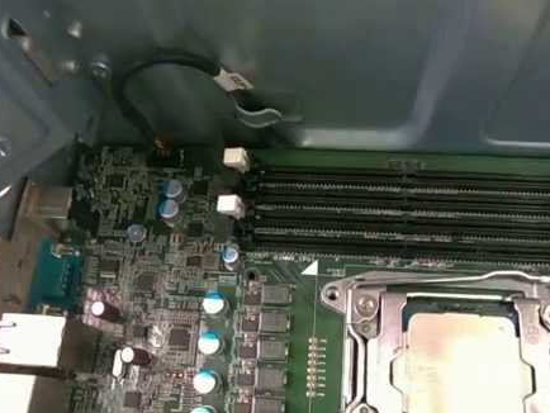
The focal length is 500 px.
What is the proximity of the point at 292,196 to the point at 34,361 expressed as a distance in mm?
112

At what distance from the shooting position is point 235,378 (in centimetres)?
18.4

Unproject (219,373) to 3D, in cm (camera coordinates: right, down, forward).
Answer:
(-2.1, 6.3, 18.5)

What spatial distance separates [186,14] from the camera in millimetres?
156

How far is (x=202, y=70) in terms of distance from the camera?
0.582 feet

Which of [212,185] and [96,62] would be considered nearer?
[96,62]

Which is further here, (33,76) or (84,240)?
(84,240)

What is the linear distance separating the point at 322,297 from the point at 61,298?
0.336 ft

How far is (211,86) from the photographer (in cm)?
18.6

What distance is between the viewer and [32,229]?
0.194 metres

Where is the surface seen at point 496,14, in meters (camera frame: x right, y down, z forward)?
(0.063, -0.054, 0.144)

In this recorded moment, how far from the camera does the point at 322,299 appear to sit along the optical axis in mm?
192

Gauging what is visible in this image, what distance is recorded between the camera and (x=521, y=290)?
0.184 metres

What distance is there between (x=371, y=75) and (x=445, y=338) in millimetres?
97

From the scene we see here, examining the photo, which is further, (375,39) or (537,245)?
(537,245)

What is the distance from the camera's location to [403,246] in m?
0.197

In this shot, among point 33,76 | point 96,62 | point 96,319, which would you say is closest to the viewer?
point 33,76

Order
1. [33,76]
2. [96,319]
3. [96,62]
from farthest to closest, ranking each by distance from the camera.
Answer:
1. [96,319]
2. [96,62]
3. [33,76]

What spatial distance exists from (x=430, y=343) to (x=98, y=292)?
0.131 meters

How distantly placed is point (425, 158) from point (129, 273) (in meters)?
0.131

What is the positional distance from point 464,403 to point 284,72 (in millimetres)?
131

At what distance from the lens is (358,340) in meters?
0.181

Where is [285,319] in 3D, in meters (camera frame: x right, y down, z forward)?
(0.004, 0.043, 0.186)
